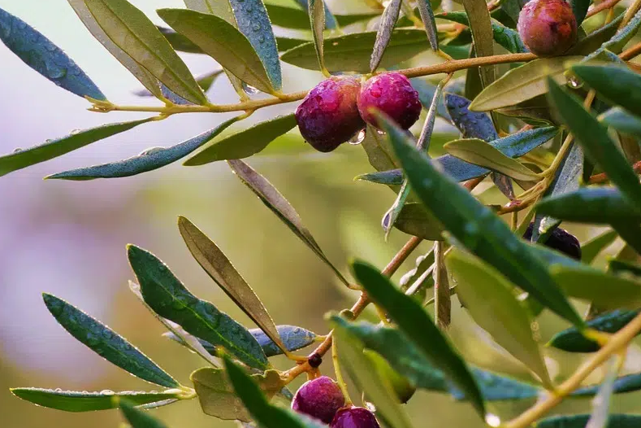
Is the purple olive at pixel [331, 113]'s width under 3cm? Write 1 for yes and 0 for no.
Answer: 1
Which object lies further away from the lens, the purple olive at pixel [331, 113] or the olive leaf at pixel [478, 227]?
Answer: The purple olive.
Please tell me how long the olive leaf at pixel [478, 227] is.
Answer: 5.0cm.
